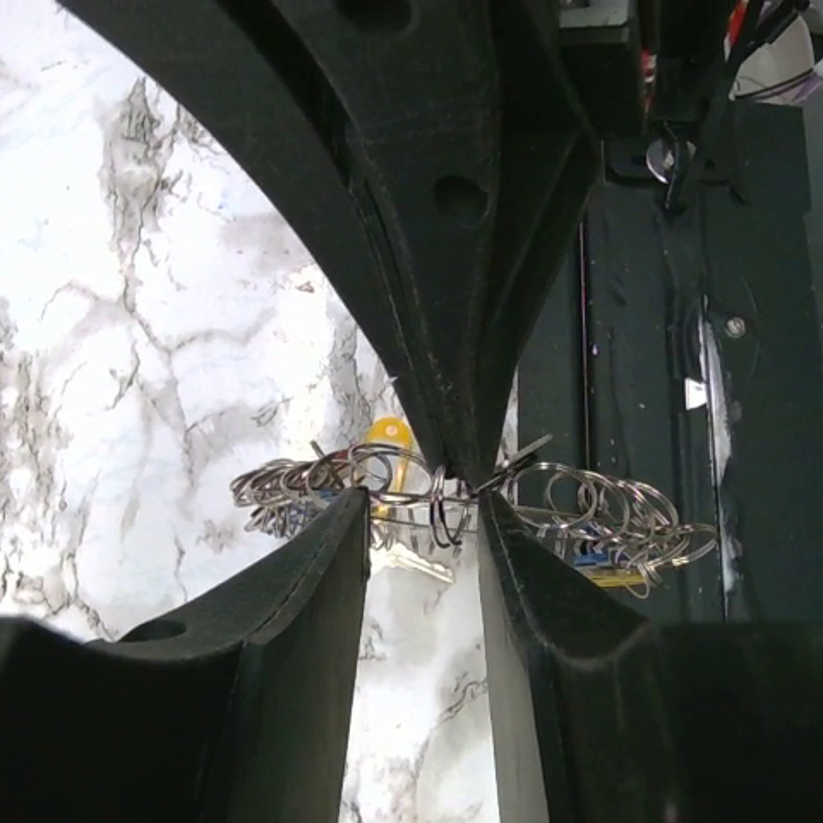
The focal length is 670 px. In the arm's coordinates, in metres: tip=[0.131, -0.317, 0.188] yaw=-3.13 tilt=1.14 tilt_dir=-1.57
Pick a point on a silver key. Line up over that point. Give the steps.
Silver key: pixel (395, 556)
Spot straight below the gripper: (422, 554)
Gap right in the picture ≈ -0.013 m
Gap up in the picture ≈ -0.001 m
Picture right, in the arm's axes = (cos(yaw), sin(yaw)) = (cos(-3.13), sin(-3.13)) = (-1.000, -0.012)
Picture up, in the arm's axes = (-sin(yaw), cos(yaw)) = (0.012, -1.000)
Move = gap right × picture right + gap up × picture up = -0.013 × (-1.000, -0.012) + (-0.001) × (0.012, -1.000) = (0.013, 0.001) m
Target = tip + move = (0.131, -0.317) + (0.013, 0.001) = (0.144, -0.316) m
Length of the move = √(0.013² + 0.001²) = 0.013 m
Lined up before the move (within 0.02 m)? 0.013 < 0.02, so yes
